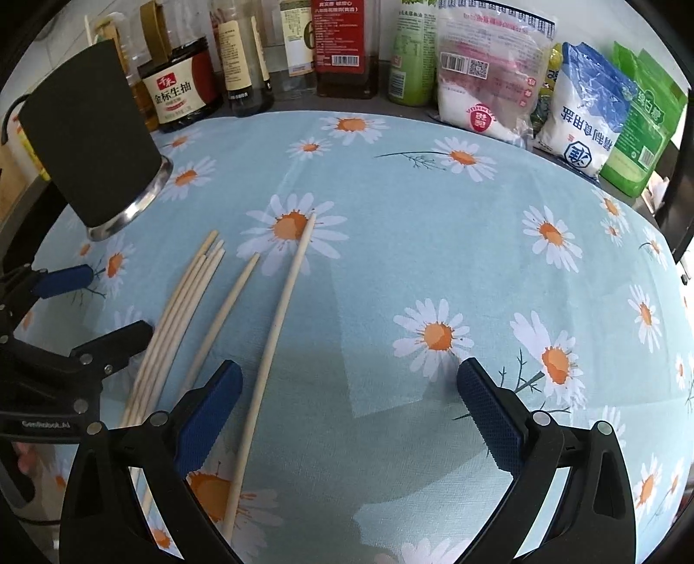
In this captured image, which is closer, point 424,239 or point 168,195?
point 424,239

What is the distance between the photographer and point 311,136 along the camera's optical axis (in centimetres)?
21.0

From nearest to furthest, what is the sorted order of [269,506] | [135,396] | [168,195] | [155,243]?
1. [269,506]
2. [135,396]
3. [155,243]
4. [168,195]

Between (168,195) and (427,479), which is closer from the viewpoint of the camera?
(427,479)

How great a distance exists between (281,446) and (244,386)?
3.2 cm

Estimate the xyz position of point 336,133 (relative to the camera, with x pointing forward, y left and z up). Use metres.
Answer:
(0.211, 0.009, 0.139)

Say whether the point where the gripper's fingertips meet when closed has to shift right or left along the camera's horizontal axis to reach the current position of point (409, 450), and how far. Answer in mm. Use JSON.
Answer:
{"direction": "right", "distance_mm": 26}

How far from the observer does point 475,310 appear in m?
0.127

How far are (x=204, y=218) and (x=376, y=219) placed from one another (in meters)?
0.118

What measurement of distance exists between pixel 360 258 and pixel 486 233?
8.5 centimetres

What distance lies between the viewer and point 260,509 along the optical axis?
8.3cm

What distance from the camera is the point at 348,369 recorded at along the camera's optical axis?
0.379 ft

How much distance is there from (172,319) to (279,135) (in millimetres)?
186

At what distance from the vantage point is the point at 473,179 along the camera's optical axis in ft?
0.588

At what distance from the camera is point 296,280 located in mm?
138

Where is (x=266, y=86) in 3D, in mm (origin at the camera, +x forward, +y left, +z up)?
(229, 91, 229)

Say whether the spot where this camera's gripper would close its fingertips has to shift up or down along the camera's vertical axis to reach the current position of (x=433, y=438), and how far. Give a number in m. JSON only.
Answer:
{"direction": "down", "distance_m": 0.029}

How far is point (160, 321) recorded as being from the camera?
125 millimetres

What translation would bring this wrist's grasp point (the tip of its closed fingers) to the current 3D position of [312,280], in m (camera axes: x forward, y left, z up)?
(0.009, 0.019, 0.041)

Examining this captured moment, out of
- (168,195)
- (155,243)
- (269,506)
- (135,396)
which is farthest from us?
(168,195)

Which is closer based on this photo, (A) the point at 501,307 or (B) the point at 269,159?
(A) the point at 501,307

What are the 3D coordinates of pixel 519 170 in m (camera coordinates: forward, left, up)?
(0.189, -0.159, 0.108)

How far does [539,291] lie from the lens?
0.132m

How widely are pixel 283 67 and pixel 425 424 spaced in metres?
0.350

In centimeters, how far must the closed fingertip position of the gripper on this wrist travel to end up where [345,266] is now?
5.0

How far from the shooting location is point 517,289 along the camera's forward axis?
13.3 centimetres

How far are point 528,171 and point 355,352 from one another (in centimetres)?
22.9
